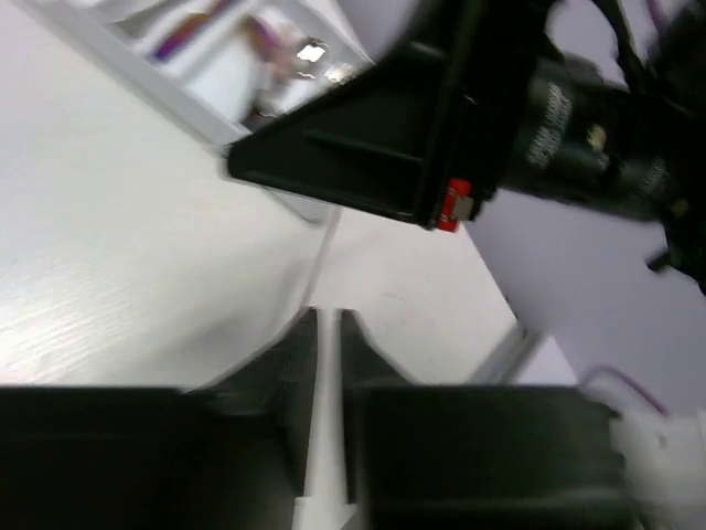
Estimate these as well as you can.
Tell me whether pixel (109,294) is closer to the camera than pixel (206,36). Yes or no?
yes
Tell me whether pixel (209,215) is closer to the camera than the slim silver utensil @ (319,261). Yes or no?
yes
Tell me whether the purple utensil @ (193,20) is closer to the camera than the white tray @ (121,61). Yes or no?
no
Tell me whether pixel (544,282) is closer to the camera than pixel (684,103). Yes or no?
no
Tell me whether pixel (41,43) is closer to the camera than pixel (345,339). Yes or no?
no
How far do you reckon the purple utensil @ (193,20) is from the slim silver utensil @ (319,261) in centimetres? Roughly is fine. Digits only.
29
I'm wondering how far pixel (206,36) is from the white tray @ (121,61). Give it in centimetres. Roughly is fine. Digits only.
11
